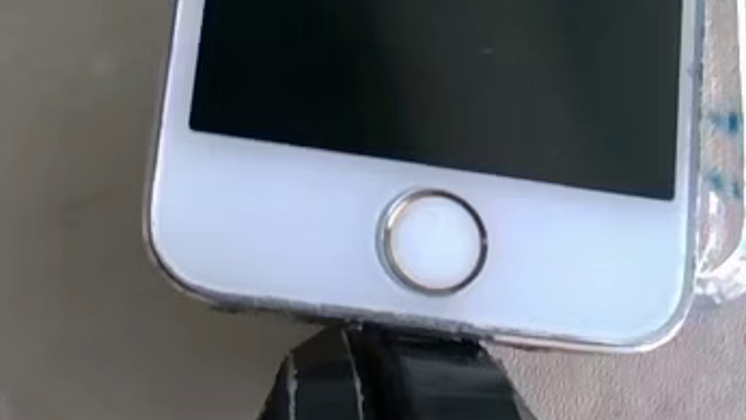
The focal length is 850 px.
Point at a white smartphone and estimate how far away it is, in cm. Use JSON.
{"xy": [430, 110], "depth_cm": 8.2}
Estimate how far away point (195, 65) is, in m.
0.080
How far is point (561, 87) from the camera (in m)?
0.083
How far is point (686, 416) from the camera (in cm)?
10.4
